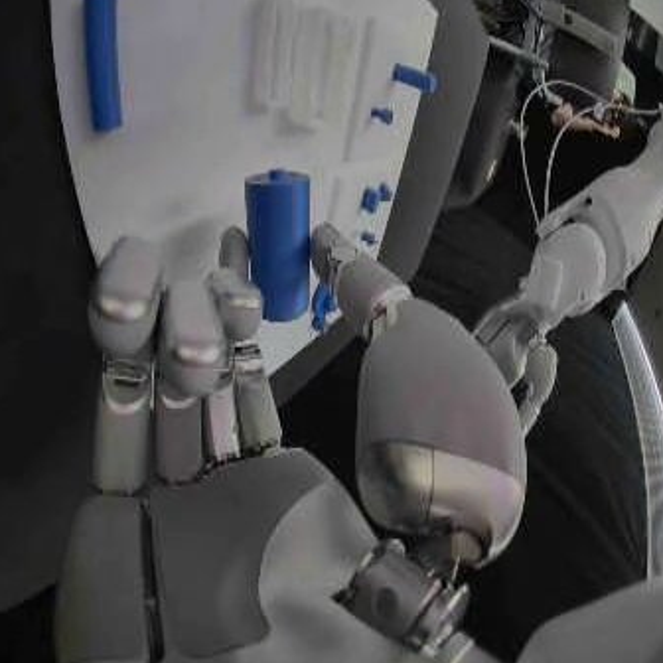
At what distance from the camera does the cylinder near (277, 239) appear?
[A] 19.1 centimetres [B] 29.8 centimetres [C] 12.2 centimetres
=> C
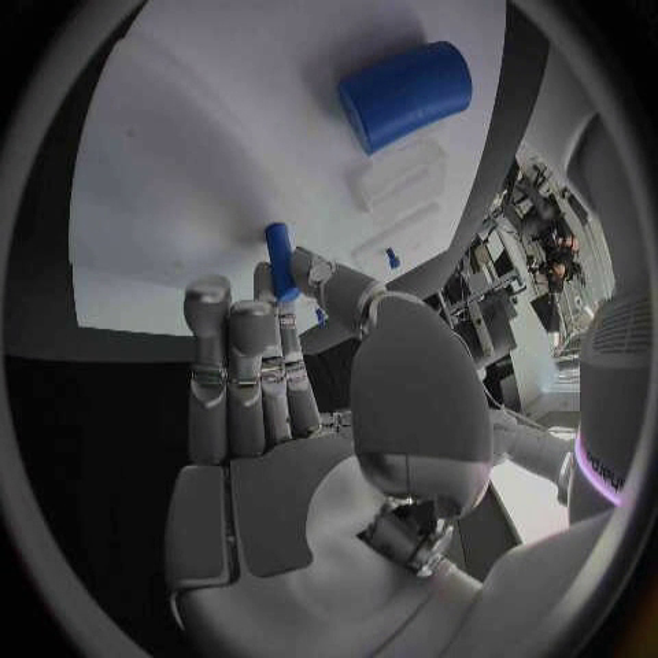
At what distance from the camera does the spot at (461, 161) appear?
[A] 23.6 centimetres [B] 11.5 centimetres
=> B
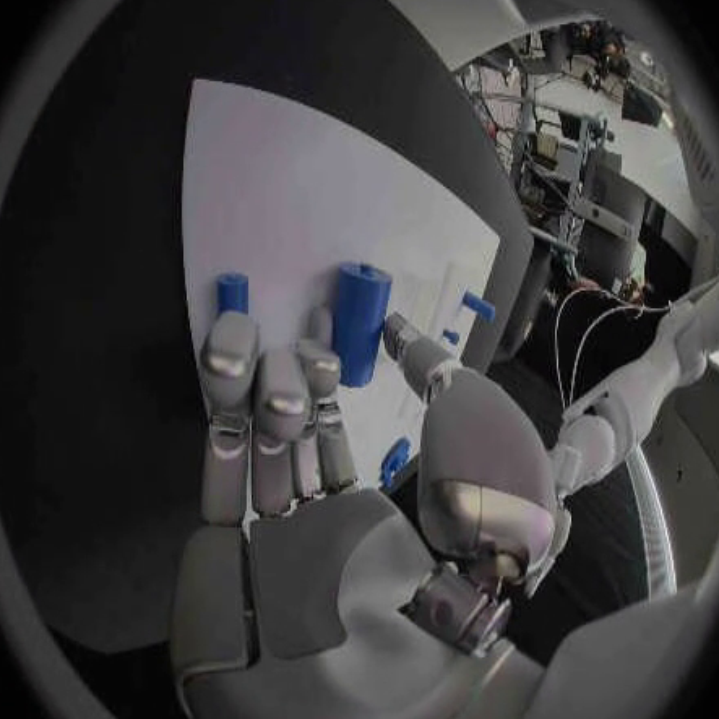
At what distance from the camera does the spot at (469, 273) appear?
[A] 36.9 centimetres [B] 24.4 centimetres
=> B
